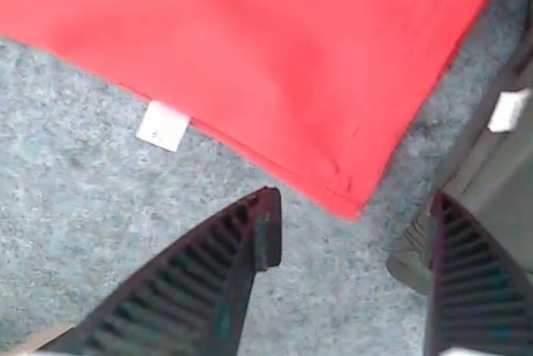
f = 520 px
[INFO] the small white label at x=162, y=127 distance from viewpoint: 21 centimeters
